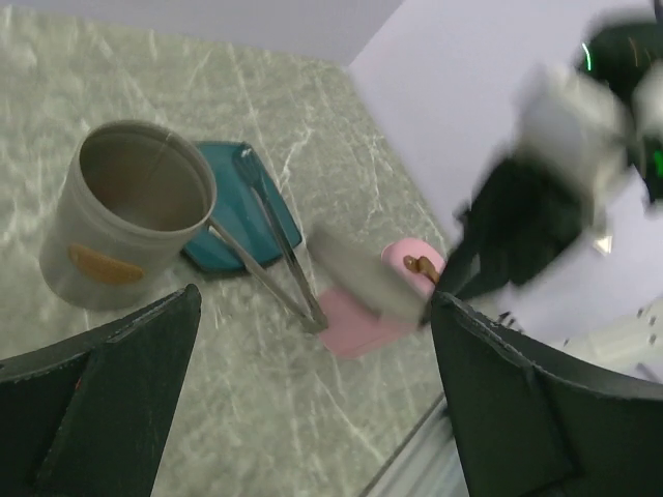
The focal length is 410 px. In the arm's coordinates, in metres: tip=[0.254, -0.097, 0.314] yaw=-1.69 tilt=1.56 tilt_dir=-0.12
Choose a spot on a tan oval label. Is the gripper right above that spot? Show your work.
Tan oval label: pixel (103, 264)
Going straight down, the gripper lands at: (129, 452)
Error right in the picture ~ -0.075 m
Error up in the picture ~ 0.106 m
Picture right, in the arm's axes = (cos(yaw), sin(yaw)) = (cos(-1.69), sin(-1.69)) = (-0.119, -0.993)
Picture up, in the arm's axes = (-sin(yaw), cos(yaw)) = (0.993, -0.119)
Move = error right * picture right + error up * picture up = -0.075 * (-0.119, -0.993) + 0.106 * (0.993, -0.119) = (0.114, 0.062) m
Target = tip + move = (0.254, -0.097) + (0.114, 0.062) = (0.368, -0.035) m
Length of the move = sqrt(0.114**2 + 0.062**2) = 0.130 m
Lined up (within 0.02 m)? 0.130 >= 0.02, so no
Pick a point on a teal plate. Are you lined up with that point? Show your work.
Teal plate: pixel (232, 192)
Going straight down, the gripper lands at: (129, 452)
Error right in the picture ~ 0.027 m
Error up in the picture ~ 0.320 m
Picture right, in the arm's axes = (cos(yaw), sin(yaw)) = (cos(-1.69), sin(-1.69)) = (-0.119, -0.993)
Picture up, in the arm's axes = (-sin(yaw), cos(yaw)) = (0.993, -0.119)
Move = error right * picture right + error up * picture up = 0.027 * (-0.119, -0.993) + 0.320 * (0.993, -0.119) = (0.315, -0.065) m
Target = tip + move = (0.254, -0.097) + (0.315, -0.065) = (0.569, -0.162) m
Length of the move = sqrt(0.315**2 + (-0.065)**2) = 0.322 m
Lined up (within 0.02 m)? 0.322 >= 0.02, so no
